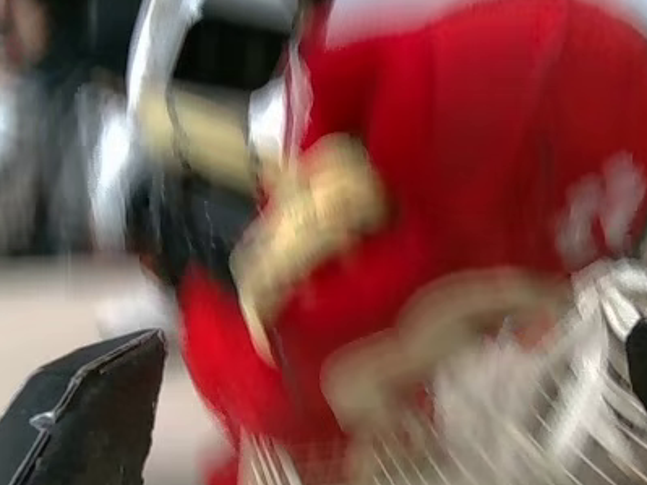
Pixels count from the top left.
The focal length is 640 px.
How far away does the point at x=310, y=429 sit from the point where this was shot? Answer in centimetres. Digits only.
16.4

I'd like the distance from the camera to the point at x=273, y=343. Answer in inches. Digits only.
5.5

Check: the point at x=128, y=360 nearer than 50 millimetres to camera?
no

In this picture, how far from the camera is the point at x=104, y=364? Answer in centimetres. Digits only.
8.1

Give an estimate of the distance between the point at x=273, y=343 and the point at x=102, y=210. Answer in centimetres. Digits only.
9.9

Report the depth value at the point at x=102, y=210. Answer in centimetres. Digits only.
21.1

